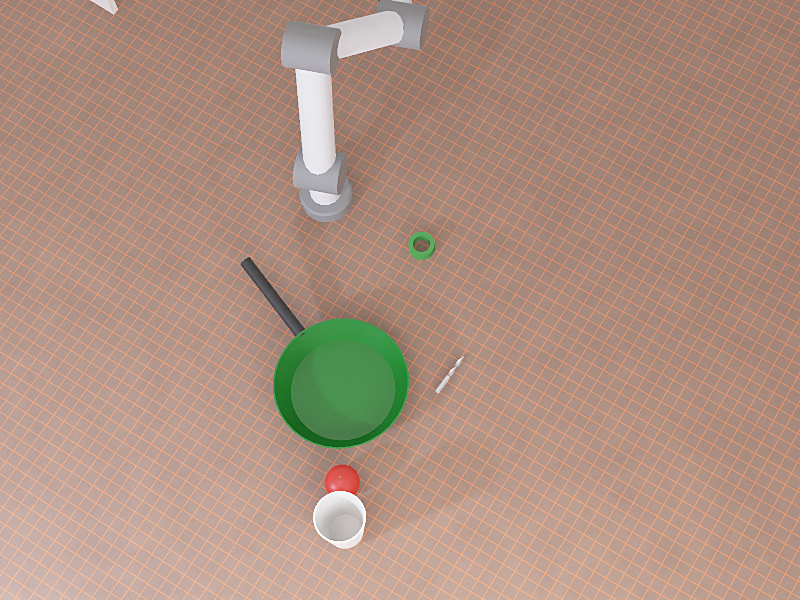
The pan near [335, 377] is how far from the camera? A rough figure will do. Reply in plain English. The camera is 273 cm from the pan near [335, 377].
I want to know how far the surface at [347, 199] is from the camera. A rough figure will do. Reply in plain English. Estimated at 281 cm.
does the camera sit more than 500 cm from the cup near [340, 519] No.
Tell me the distance from the viewpoint to the surface at [577, 134]. A rough figure will do. Reply in plain English. 287 cm, roughly.
What's the depth of the surface at [475, 492] in this frame? A rough figure will do. Reply in plain English. That's 264 cm.
What is the depth value of the surface at [302, 0]? A rough figure will do. Reply in plain English. About 301 cm.
